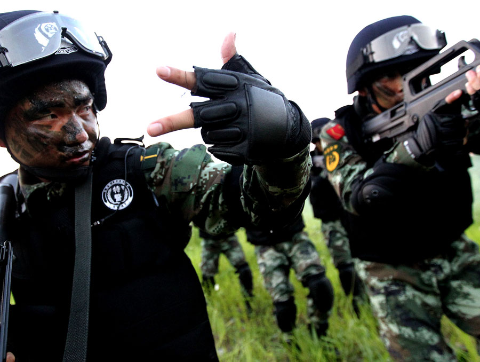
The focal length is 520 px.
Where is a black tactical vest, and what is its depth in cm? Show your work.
Position in the image: (409, 206)
Endpoints: (335, 113), (447, 252)
Size in the image = sqrt((447 - 335)^2 + (252 - 113)^2) = 179 px
Actual size: about 44.1 cm
Depth = focal length * actual size / size in the image = 520 * 44.1 / 179 = 128.1 cm
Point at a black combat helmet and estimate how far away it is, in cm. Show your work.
Position in the image: (390, 49)
Endpoints: (346, 66), (438, 30)
Size in the image = sqrt((438 - 346)^2 + (66 - 30)^2) = 99 px
Actual size: about 27.8 cm
Depth = focal length * actual size / size in the image = 520 * 27.8 / 99 = 146.0 cm
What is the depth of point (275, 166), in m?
0.82
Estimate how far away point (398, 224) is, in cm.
129.8
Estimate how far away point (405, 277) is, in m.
1.25
